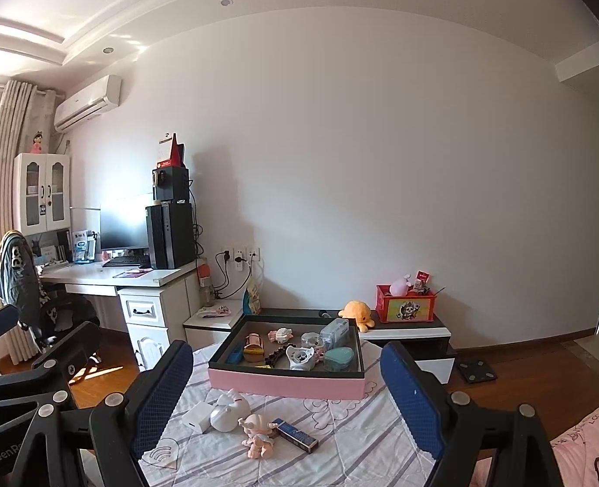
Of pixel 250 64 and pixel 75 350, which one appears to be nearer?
pixel 75 350

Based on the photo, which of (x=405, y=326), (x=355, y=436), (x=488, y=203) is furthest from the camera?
(x=488, y=203)

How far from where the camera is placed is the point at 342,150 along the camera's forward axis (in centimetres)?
154.4

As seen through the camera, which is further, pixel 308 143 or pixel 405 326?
pixel 308 143

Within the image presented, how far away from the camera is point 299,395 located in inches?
16.15

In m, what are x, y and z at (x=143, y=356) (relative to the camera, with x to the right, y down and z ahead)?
(-0.882, 0.622, 1.232)

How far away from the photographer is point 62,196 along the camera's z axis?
1.701m

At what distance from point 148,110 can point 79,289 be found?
1.365m

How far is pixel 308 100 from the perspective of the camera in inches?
60.22

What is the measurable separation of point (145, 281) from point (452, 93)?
2.209 meters

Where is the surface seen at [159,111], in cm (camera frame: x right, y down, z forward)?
(-100.4, -101.0, 162.0)

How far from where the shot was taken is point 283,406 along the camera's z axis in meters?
0.390

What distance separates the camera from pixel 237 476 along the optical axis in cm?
23.4

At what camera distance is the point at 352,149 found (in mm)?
1540

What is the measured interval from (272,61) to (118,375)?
2382 millimetres

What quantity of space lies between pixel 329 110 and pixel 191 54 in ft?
3.799

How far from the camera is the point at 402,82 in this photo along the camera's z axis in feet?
4.771
